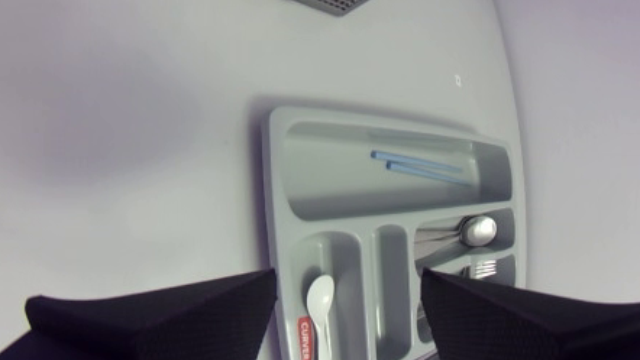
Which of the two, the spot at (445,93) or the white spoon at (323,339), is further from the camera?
spot at (445,93)
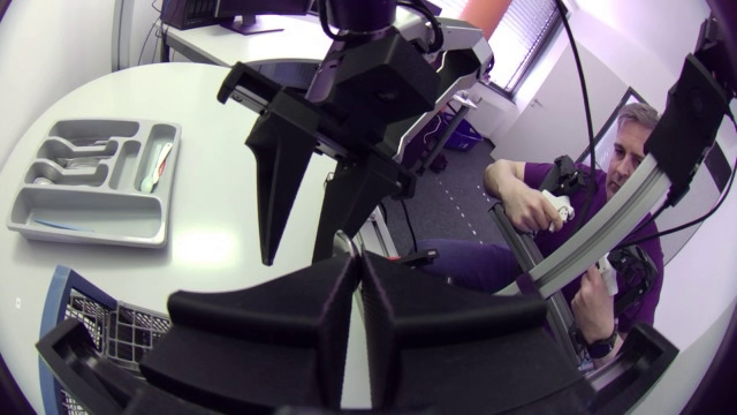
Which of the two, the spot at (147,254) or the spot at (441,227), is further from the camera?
spot at (441,227)
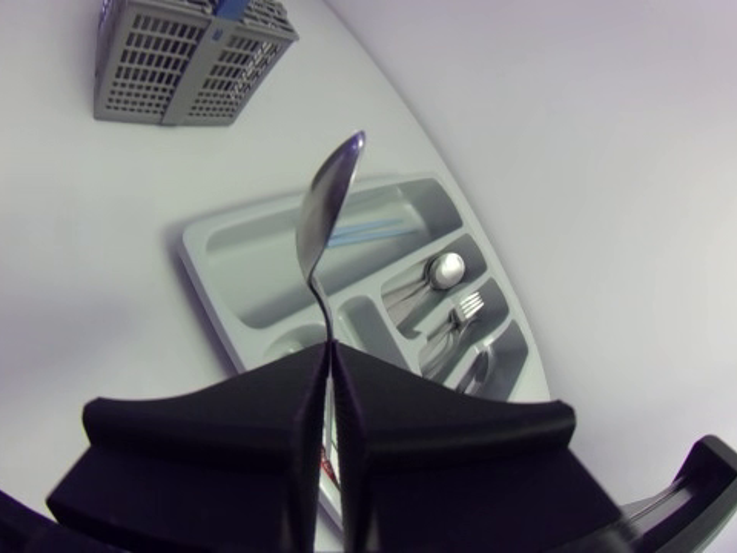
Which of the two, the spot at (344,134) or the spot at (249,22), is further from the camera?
spot at (344,134)
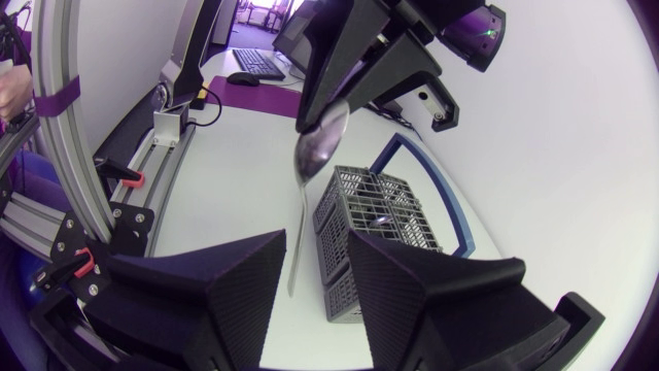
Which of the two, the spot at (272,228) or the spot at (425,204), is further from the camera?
spot at (425,204)
